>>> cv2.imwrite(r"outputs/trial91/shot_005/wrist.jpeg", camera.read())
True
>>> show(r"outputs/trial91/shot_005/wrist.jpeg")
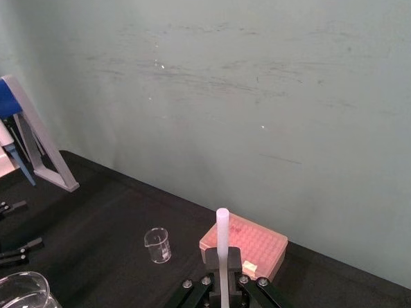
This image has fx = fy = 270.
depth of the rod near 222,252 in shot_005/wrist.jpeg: 15.7 centimeters
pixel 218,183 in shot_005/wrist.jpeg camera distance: 94.9 centimeters
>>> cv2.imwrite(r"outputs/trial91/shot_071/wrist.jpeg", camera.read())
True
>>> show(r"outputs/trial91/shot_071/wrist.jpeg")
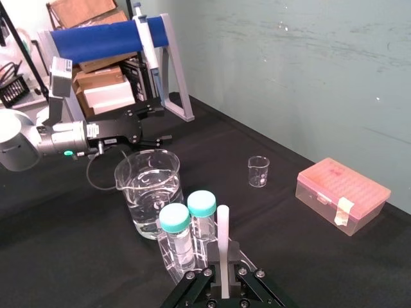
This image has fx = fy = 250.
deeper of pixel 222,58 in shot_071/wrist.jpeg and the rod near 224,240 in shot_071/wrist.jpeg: Pixel 222,58 in shot_071/wrist.jpeg
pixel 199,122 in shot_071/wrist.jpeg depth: 72.9 centimeters
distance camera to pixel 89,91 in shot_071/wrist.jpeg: 169.4 centimeters
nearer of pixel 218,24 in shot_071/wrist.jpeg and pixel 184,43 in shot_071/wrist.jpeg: Pixel 218,24 in shot_071/wrist.jpeg
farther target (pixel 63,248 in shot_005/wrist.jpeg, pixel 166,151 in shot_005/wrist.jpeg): Pixel 166,151 in shot_005/wrist.jpeg
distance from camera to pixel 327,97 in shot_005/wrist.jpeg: 59.5 centimeters
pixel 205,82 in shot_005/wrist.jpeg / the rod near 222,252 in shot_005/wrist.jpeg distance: 65.5 centimeters
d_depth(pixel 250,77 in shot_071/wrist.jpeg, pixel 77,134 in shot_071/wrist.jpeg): 57.7 centimeters
